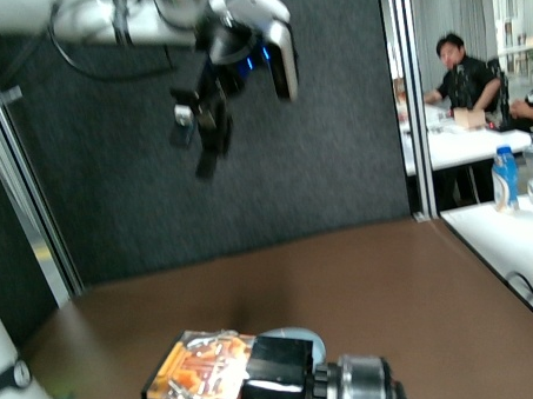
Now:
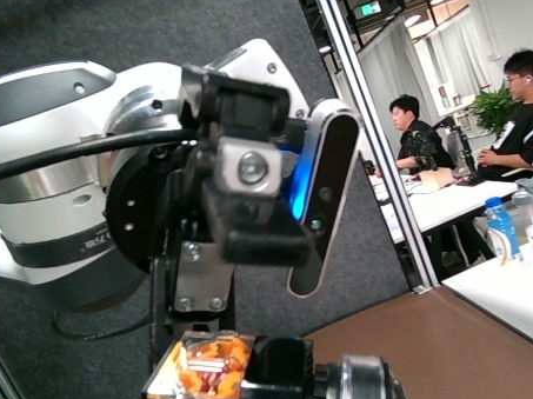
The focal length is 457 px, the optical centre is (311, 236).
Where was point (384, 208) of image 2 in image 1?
[404, 138]
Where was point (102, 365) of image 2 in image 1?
[131, 227]
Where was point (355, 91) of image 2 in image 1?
[399, 13]
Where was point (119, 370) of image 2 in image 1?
[144, 234]
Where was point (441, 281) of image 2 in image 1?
[440, 214]
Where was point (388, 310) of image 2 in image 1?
[386, 229]
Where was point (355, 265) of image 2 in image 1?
[366, 184]
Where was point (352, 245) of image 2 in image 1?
[366, 165]
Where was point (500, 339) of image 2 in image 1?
[471, 268]
